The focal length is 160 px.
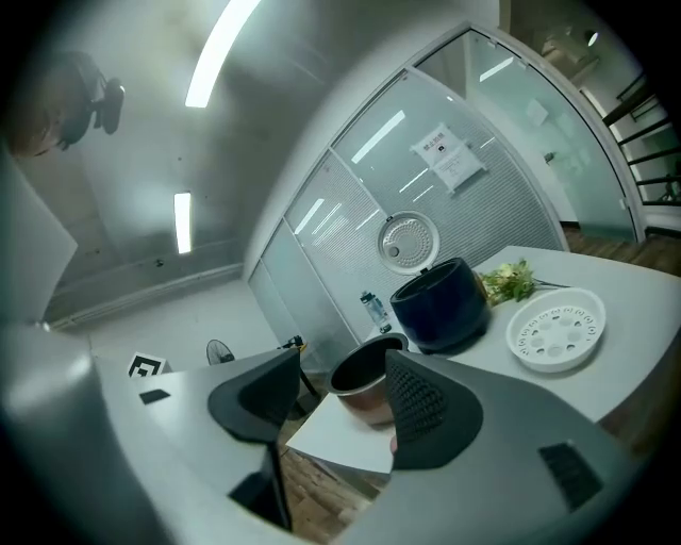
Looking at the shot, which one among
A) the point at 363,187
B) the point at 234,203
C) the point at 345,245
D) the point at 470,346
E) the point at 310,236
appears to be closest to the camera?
the point at 470,346

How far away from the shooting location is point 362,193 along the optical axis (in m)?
1.38

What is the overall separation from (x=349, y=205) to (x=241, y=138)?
2084 mm

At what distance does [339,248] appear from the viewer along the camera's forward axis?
1685 millimetres

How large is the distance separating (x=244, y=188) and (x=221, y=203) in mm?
513

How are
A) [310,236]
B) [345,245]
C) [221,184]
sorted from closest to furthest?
[345,245]
[310,236]
[221,184]

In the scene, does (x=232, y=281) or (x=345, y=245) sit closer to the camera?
(x=345, y=245)

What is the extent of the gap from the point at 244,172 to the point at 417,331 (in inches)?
126.40

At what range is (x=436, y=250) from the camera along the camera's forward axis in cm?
56.9

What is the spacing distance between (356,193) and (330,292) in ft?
3.79

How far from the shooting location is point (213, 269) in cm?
287.1

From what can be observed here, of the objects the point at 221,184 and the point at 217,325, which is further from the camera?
the point at 217,325

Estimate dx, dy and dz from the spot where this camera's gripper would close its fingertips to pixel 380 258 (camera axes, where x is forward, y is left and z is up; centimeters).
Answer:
(59.2, -19.0, 10.8)

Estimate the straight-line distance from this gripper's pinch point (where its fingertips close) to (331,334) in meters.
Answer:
2.19

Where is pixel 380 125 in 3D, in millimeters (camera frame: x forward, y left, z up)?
(1096, -360, 1273)

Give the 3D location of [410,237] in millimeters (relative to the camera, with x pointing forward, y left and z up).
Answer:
(629, -295, 136)

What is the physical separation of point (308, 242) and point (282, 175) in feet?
3.30

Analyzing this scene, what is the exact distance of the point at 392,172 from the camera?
1185 millimetres

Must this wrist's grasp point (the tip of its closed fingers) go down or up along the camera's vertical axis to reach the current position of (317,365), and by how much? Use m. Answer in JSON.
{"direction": "down", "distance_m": 1.625}

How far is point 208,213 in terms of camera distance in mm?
2442

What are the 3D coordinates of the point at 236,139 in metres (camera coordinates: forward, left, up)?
(1.750, 1.525, 1.947)

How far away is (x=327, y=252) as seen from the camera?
1803mm

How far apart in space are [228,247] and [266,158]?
2310 mm

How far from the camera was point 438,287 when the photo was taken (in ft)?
1.19

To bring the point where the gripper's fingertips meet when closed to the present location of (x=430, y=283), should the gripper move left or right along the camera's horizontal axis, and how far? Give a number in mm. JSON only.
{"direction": "right", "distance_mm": 361}

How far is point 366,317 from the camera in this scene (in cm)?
171.6

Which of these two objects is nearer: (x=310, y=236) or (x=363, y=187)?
(x=363, y=187)
